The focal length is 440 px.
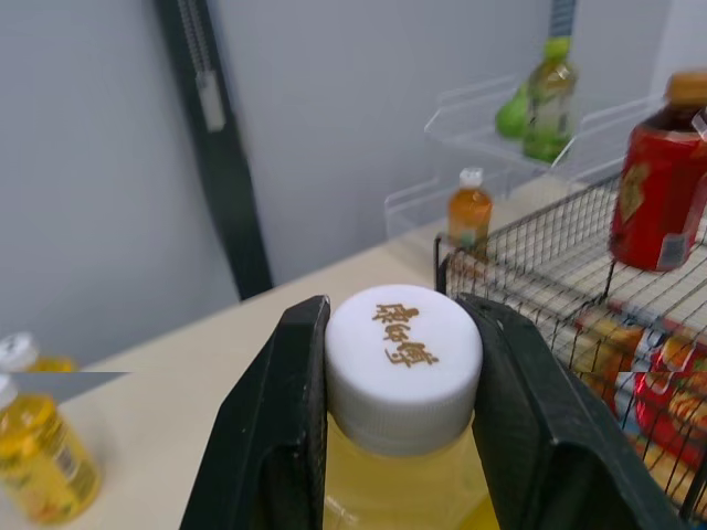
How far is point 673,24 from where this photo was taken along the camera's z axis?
860 mm

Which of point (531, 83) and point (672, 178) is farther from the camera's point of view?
point (531, 83)

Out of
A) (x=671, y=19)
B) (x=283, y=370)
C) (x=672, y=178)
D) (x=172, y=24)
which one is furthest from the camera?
(x=671, y=19)

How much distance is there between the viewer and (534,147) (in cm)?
57.8

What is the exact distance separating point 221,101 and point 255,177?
139 mm

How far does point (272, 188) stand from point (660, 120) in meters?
0.554

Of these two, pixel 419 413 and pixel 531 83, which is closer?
pixel 419 413

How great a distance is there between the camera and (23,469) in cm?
34.6

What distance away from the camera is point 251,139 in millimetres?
682

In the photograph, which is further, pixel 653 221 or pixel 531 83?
pixel 531 83

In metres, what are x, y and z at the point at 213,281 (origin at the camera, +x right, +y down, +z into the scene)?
(-0.227, 0.026, 0.702)

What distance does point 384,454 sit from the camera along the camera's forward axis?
7.8 cm

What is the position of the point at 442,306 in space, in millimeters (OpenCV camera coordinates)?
(18, 8, 87)

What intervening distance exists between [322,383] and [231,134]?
61.5 centimetres

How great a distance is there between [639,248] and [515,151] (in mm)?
296

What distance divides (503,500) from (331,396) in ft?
0.109

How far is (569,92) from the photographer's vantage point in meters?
0.546

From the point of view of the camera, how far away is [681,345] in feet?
1.199

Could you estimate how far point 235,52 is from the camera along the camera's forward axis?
62.5 cm

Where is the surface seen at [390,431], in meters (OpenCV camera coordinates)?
(0.006, 0.029, 0.075)

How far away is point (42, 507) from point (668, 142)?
1.888ft

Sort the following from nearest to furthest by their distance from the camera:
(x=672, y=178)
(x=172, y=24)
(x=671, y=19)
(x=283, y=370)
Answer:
1. (x=283, y=370)
2. (x=672, y=178)
3. (x=172, y=24)
4. (x=671, y=19)

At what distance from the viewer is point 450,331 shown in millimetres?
81
